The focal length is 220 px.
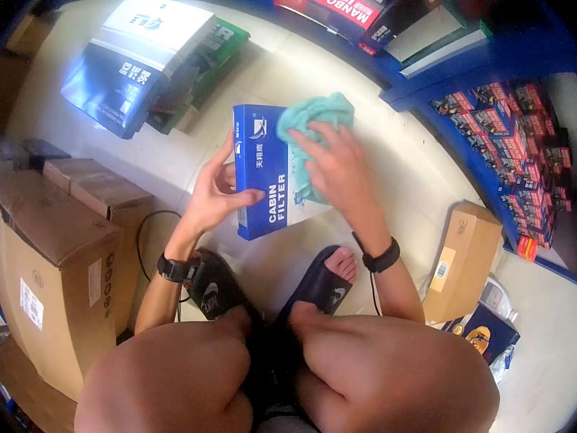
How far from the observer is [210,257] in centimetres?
50.9

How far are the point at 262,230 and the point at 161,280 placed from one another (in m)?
0.185

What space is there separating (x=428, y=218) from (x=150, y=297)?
70.7cm

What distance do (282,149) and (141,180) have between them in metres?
0.366

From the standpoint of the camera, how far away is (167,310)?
1.014 feet

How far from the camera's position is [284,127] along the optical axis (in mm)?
314

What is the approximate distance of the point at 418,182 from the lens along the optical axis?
541 millimetres

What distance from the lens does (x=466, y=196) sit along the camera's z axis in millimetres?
560

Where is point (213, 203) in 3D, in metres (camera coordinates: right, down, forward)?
(-0.103, -0.019, 0.294)

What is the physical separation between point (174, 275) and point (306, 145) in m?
0.276

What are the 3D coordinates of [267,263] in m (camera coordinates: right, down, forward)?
(-0.052, 0.113, 0.530)

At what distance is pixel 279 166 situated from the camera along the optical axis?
1.144ft

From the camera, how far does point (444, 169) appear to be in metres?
0.531

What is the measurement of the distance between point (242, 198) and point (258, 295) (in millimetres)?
324

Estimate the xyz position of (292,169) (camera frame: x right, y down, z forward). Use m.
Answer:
(0.007, -0.078, 0.367)

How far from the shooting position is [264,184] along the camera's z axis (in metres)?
0.336

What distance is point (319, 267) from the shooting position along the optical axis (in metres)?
0.509

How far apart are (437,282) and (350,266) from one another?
314 millimetres
